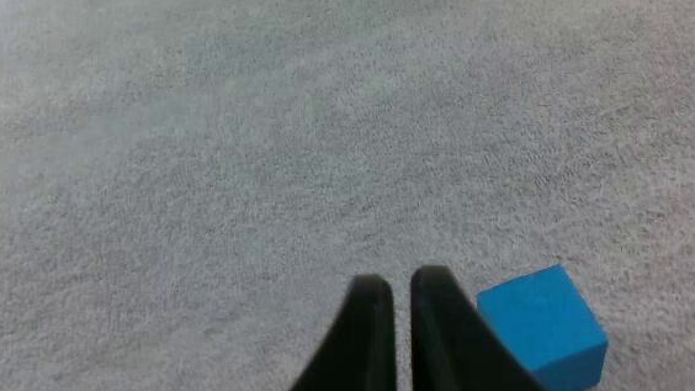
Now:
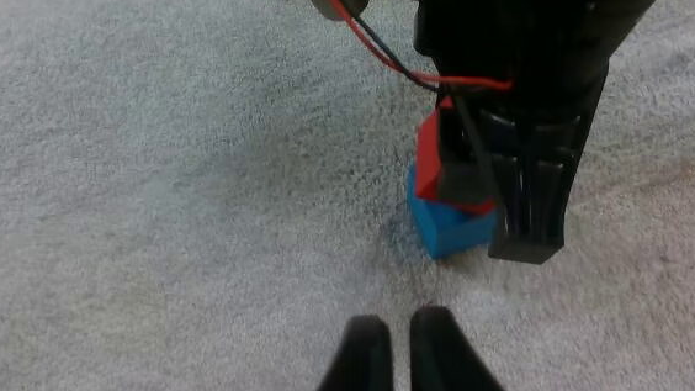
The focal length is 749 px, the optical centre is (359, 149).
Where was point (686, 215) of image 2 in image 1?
out of view
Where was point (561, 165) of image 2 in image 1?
moved
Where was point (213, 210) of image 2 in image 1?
[249, 360]
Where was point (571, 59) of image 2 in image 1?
moved
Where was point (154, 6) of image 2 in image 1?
[193, 140]
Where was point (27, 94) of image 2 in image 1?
[54, 239]
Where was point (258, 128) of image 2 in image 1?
[301, 263]
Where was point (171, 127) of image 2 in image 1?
[205, 266]
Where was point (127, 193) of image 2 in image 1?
[152, 343]
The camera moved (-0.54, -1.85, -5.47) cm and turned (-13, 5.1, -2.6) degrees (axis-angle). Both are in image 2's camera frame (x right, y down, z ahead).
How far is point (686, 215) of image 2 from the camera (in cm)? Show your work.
Match in image 1: out of view, so can't triangulate
Estimated depth ≈ 37.6 cm
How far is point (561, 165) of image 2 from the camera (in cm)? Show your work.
Match in image 1: it moved, so can't triangulate
Estimated depth ≈ 25.5 cm
